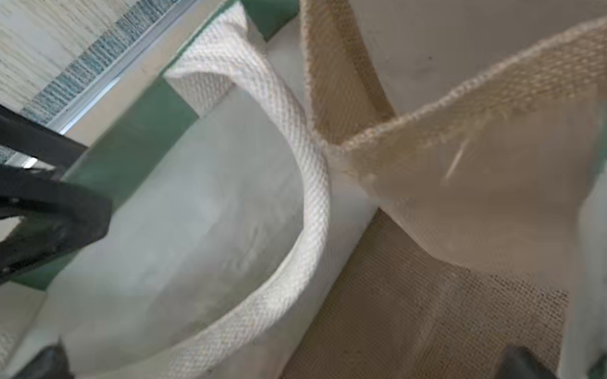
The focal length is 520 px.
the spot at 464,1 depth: 41.9 cm
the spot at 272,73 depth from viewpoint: 16.3 cm
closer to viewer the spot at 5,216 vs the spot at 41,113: The spot at 5,216
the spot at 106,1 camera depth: 53.9 cm
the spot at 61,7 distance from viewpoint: 51.3 cm
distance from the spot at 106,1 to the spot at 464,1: 37.6 cm
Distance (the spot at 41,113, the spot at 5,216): 48.5 cm
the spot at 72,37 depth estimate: 54.4 cm
